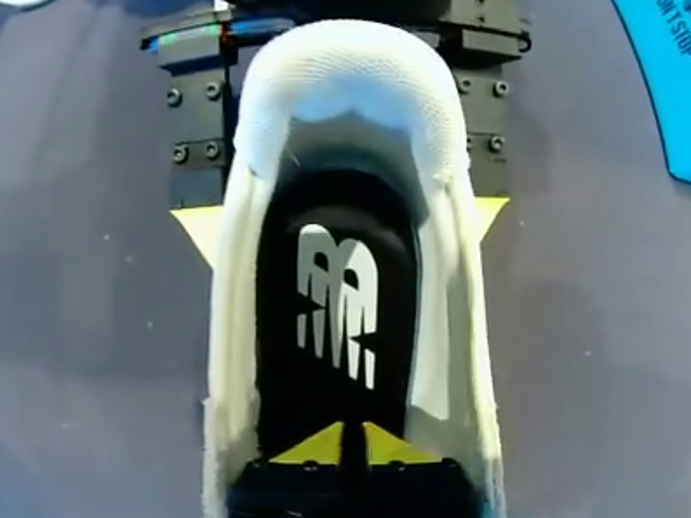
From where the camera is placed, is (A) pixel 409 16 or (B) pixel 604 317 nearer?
(A) pixel 409 16

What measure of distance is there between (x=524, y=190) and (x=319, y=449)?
162mm

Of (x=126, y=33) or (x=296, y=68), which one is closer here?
(x=296, y=68)

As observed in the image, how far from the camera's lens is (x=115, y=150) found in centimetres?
17.3

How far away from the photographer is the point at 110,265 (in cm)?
16.8

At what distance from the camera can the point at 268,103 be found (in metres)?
0.064

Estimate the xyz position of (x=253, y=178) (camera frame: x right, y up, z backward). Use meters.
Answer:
(-0.022, 0.019, -0.083)

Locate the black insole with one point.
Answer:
(342,298)

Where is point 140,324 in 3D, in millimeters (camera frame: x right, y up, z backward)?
(-107, -32, -167)

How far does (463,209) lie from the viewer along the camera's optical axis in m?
0.081

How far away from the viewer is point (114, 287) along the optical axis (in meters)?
0.168

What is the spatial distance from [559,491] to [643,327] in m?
0.117

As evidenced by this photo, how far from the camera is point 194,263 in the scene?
0.170 m

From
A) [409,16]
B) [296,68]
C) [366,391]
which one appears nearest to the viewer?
[296,68]

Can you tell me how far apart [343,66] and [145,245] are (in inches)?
6.01

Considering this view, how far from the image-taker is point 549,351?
0.171 m

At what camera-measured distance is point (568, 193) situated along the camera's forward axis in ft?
0.586

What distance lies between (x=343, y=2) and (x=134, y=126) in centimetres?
14.5
